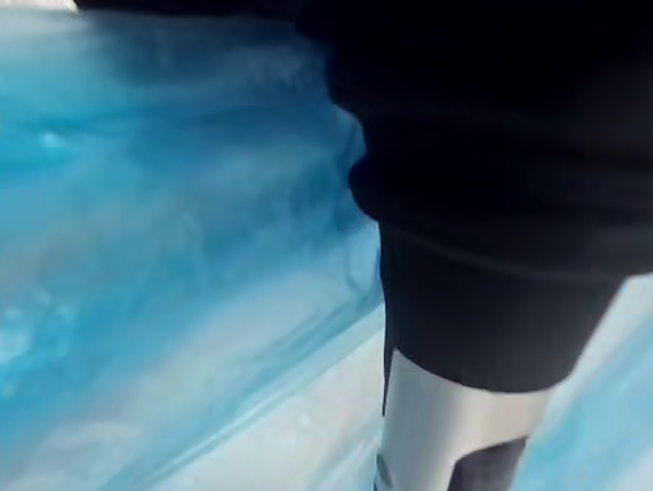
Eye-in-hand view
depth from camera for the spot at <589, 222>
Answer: 5.8 centimetres.
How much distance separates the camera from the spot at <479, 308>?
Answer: 6.5 centimetres.
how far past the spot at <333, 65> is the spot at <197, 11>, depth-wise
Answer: 3.0 centimetres.
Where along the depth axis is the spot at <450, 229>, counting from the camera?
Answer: 6.2 centimetres.
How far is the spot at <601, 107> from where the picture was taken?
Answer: 5.4 centimetres.
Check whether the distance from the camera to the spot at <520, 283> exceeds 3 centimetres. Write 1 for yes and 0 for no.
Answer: 1
